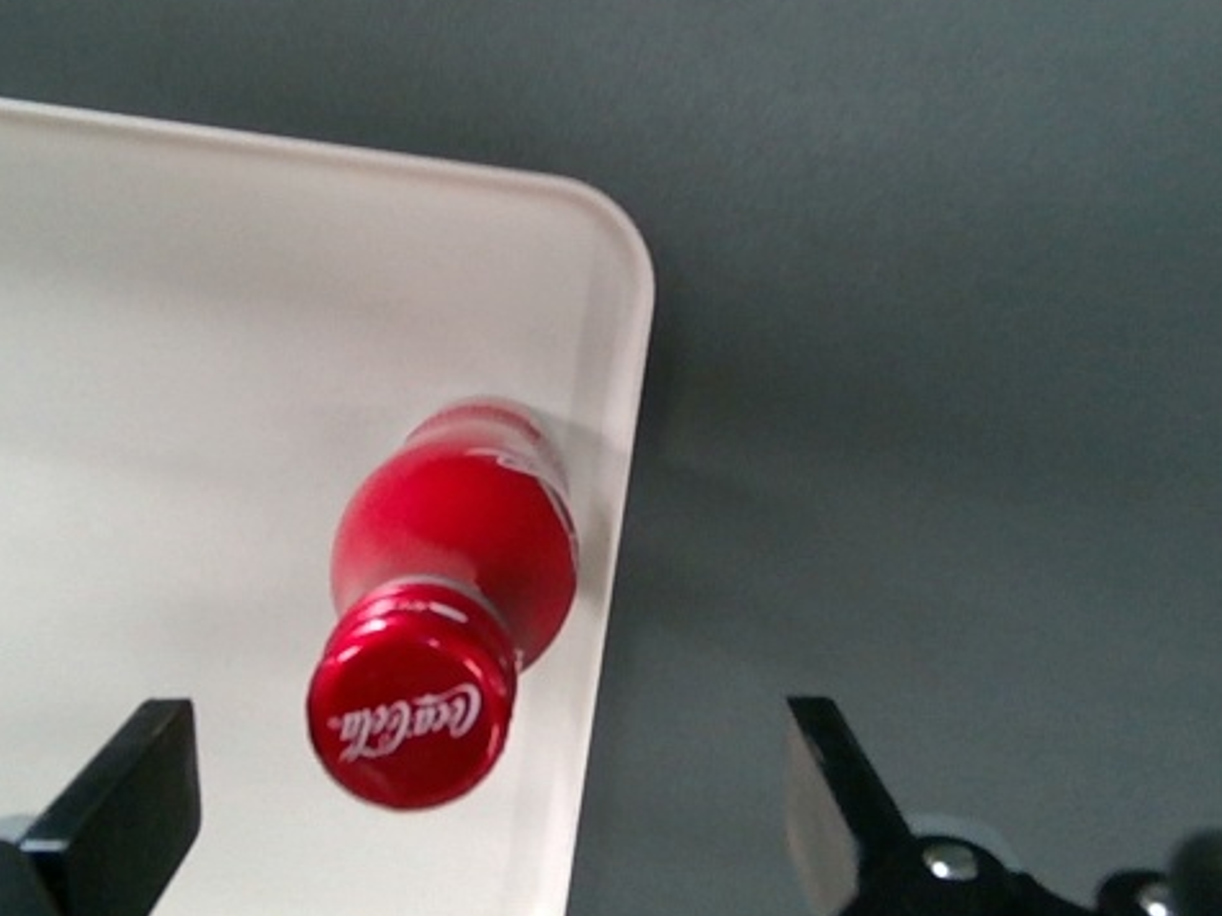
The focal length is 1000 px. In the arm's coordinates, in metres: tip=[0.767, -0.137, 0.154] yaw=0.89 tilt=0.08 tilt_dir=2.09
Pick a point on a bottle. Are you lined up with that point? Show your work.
Bottle: pixel (423, 603)
Going straight down, the gripper lands at: (479, 715)
Offset right in the image ≈ -0.008 m
Offset up in the image ≈ 0.019 m
Image right, in the arm's axes = (cos(yaw), sin(yaw)) = (cos(0.89), sin(0.89)) = (0.629, 0.777)
Image up, in the arm's axes = (-sin(yaw), cos(yaw)) = (-0.777, 0.629)
Move = offset right × image right + offset up × image up = -0.008 × (0.629, 0.777) + 0.019 × (-0.777, 0.629) = (-0.020, 0.006) m
Target = tip + move = (0.767, -0.137) + (-0.020, 0.006) = (0.747, -0.131) m
Distance to move = √((-0.020)² + 0.006²) = 0.021 m
Lined up (within 0.02 m)? 0.021 ≥ 0.02, so no
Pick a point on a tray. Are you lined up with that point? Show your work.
Tray: pixel (63, 374)
Going straight down, the gripper lands at: (479, 715)
Offset right in the image ≈ -0.131 m
Offset up in the image ≈ 0.047 m
Image right, in the arm's axes = (cos(yaw), sin(yaw)) = (cos(0.89), sin(0.89)) = (0.629, 0.777)
Image up, in the arm's axes = (-sin(yaw), cos(yaw)) = (-0.777, 0.629)
Move = offset right × image right + offset up × image up = -0.131 × (0.629, 0.777) + 0.047 × (-0.777, 0.629) = (-0.119, -0.072) m
Target = tip + move = (0.767, -0.137) + (-0.119, -0.072) = (0.648, -0.209) m
Distance to move = √((-0.119)² + (-0.072)²) = 0.139 m
Lined up (within 0.02 m)? 0.139 ≥ 0.02, so no
